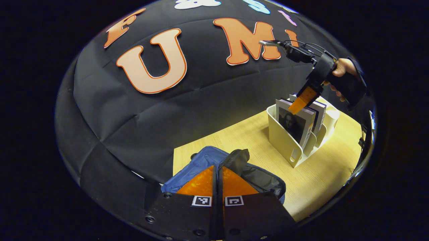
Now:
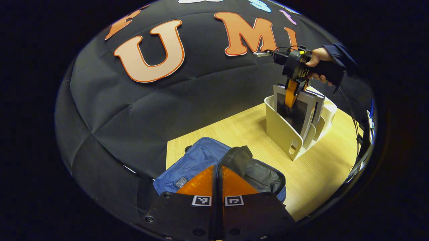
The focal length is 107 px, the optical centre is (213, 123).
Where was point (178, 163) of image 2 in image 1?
[184, 170]
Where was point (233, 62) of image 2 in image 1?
[235, 71]
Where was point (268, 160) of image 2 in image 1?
[269, 168]
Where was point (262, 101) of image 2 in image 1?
[265, 110]
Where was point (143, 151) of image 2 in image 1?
[151, 158]
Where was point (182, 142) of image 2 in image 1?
[188, 150]
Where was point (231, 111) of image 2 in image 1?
[235, 119]
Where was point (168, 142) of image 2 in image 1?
[174, 149]
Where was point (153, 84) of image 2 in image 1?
[158, 95]
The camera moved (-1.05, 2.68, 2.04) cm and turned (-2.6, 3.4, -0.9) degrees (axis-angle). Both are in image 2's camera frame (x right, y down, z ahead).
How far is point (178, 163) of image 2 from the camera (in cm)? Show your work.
In image 1: (184, 170)
Lens distortion: too large to triangulate
Estimated depth ≈ 34.6 cm
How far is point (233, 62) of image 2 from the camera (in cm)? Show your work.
In image 1: (235, 71)
Lens distortion: too large to triangulate
Estimated depth ≈ 43.5 cm
